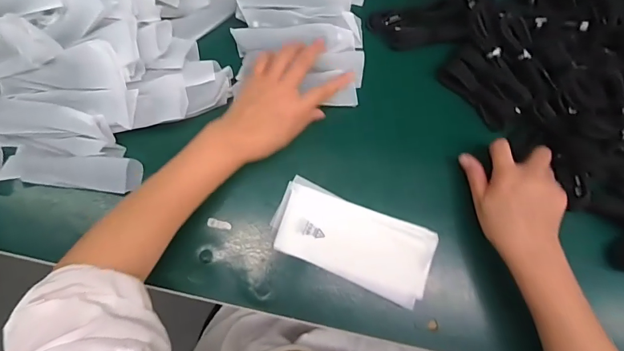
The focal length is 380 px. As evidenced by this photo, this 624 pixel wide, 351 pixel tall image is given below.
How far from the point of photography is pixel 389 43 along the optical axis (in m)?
0.508

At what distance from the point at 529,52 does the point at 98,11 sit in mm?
506

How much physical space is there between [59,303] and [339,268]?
0.907ft

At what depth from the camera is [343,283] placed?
17.47 inches

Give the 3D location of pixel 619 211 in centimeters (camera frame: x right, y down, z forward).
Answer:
(34.5, 4.0, 45.7)

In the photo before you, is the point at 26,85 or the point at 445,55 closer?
the point at 26,85

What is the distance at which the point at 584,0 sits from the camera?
47.2cm

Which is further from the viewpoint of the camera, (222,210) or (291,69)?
(222,210)

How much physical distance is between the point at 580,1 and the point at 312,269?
17.91 inches

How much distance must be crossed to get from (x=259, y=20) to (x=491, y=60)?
0.972 ft

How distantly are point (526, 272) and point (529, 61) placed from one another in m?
0.251

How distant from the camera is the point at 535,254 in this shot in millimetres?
405

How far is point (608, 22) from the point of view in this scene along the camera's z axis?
0.470 m

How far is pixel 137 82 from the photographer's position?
1.413 ft

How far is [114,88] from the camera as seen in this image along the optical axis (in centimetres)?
41.2

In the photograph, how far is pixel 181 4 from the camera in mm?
464

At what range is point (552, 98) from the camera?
0.464 m

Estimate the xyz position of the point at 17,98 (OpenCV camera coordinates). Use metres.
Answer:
(-0.337, -0.088, 0.413)

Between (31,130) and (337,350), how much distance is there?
0.436m

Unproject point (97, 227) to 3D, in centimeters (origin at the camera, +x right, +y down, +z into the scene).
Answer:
(-20.8, 5.0, 35.9)
